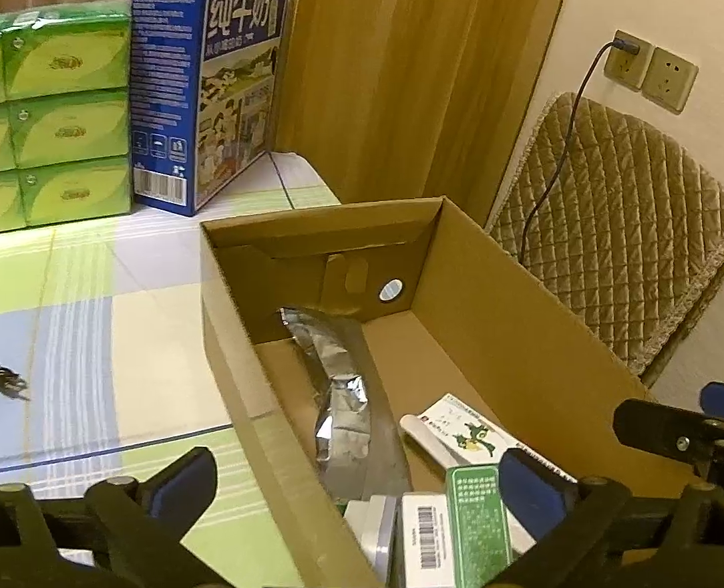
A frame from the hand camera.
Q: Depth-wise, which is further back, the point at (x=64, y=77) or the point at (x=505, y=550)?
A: The point at (x=64, y=77).
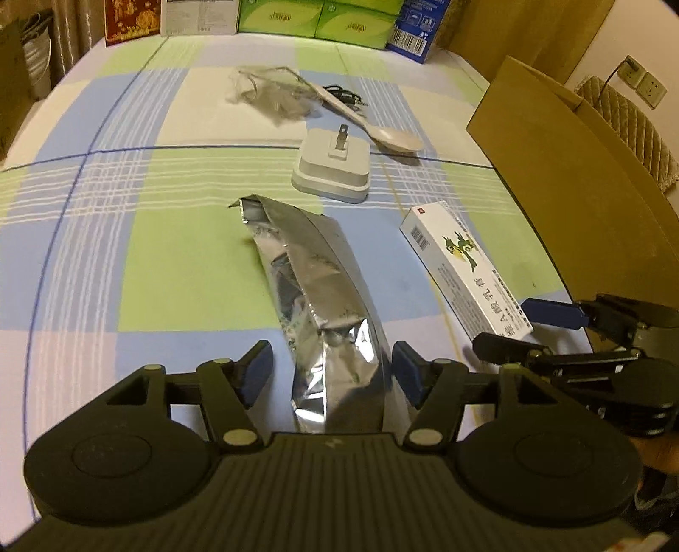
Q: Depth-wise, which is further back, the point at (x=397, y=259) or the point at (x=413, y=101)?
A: The point at (x=413, y=101).
